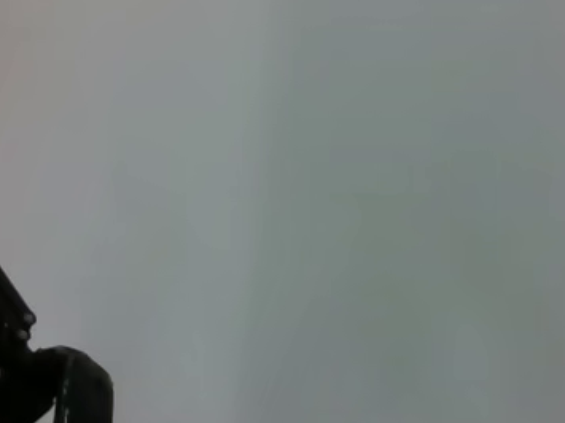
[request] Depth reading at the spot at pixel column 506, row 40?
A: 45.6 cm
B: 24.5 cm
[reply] A
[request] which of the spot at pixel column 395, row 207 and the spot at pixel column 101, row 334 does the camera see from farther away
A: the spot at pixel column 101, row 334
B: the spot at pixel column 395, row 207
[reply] A
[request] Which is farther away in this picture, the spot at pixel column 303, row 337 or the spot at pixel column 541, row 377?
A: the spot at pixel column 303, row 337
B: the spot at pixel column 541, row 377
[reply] A
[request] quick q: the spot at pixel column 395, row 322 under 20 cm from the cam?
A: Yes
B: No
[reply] B
